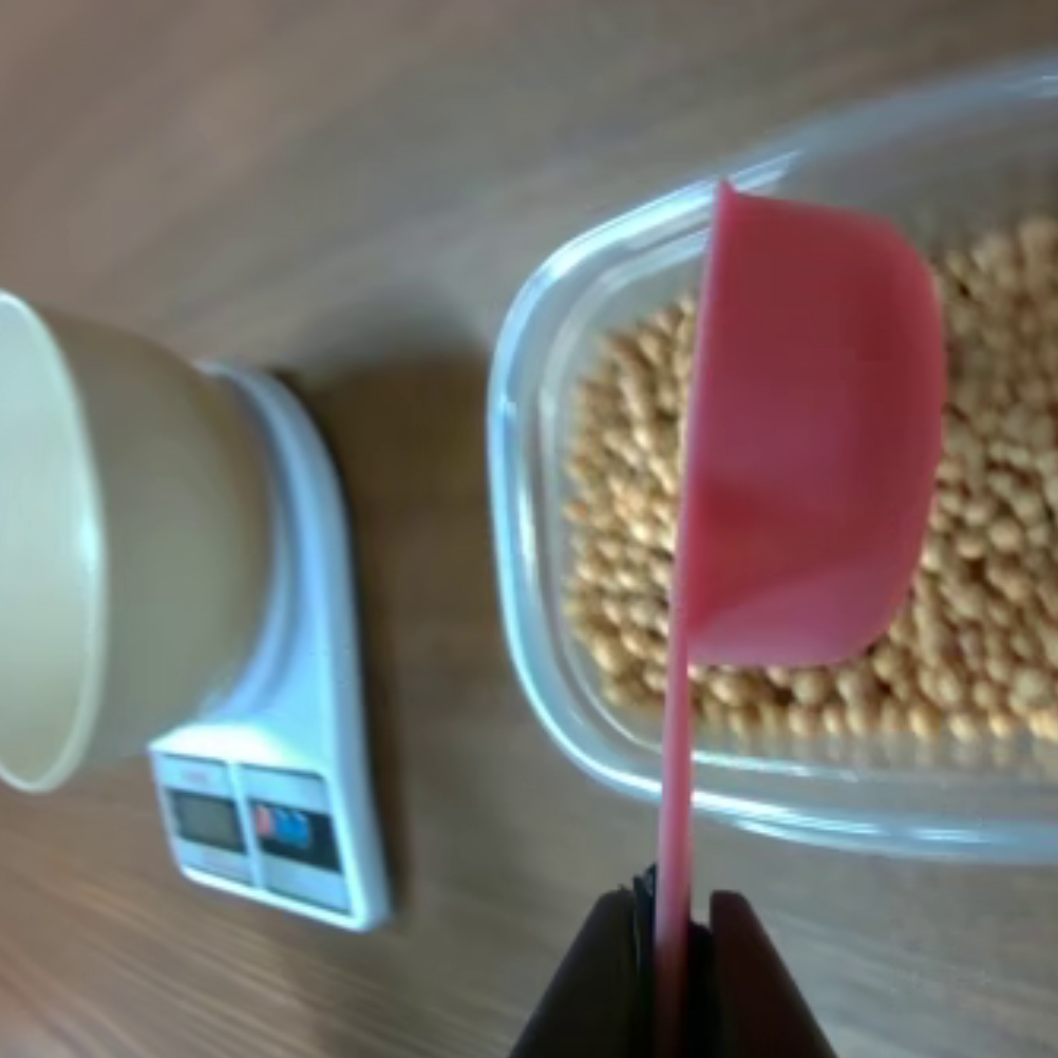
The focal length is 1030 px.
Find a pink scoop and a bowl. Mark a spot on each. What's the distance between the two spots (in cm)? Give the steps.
Pink scoop: at (818, 394), depth ~ 12.7 cm
Bowl: at (93, 467), depth ~ 28.9 cm
Difference in the image plane ~ 18.3 cm
Depth difference = 28.9 - 12.7 = 16.2 cm
Straight-line distance = sqrt(difference in the image plane**2 + depth difference**2) = sqrt(18.3**2 + 16.2**2) = 24.4 cm
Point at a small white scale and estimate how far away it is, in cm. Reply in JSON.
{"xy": [261, 771], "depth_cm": 40.2}
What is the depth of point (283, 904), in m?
0.411
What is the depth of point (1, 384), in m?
0.381
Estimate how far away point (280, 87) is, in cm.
40.4
